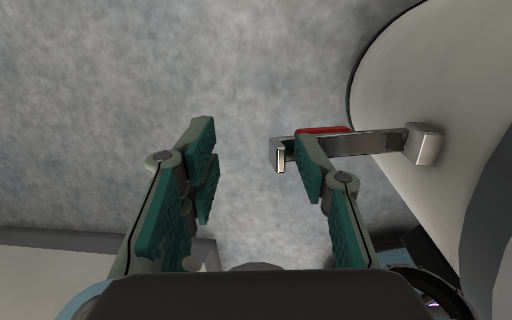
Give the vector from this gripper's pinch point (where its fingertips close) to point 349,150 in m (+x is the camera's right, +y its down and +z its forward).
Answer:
(0.067, -0.007, 0.025)

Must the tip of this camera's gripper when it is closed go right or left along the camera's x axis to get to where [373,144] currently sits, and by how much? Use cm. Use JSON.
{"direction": "right", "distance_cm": 8.4}

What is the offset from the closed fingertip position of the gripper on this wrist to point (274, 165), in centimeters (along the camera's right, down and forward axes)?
(1.2, 0.3, 0.6)

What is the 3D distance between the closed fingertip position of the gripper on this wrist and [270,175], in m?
0.493

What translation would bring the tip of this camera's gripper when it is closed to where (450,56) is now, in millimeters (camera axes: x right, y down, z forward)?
(137, -73, 23)

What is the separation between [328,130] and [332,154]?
0.057 ft

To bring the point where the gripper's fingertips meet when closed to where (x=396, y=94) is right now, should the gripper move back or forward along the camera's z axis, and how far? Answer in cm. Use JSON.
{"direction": "forward", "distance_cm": 8.8}

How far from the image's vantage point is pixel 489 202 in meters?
0.096

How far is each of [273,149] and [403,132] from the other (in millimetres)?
99

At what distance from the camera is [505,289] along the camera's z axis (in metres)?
0.095

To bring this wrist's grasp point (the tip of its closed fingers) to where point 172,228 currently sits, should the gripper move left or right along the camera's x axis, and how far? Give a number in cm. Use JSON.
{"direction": "left", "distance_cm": 2.9}

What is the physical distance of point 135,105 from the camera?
61.8cm

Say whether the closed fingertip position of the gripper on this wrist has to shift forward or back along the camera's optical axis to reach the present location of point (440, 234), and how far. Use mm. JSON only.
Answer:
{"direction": "forward", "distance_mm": 24}

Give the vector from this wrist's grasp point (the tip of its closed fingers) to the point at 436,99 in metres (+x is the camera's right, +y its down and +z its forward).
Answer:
(0.127, -0.043, 0.023)

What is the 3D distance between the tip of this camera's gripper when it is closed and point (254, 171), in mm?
495

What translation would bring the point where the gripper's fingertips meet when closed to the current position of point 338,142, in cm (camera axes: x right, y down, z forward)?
(5.7, -1.2, 2.1)

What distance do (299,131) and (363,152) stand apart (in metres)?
0.049

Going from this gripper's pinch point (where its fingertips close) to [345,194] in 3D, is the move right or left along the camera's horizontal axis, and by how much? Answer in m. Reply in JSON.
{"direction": "right", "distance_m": 0.037}

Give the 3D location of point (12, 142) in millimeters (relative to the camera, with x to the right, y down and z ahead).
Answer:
(-840, -60, 767)

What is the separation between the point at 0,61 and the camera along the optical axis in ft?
2.121
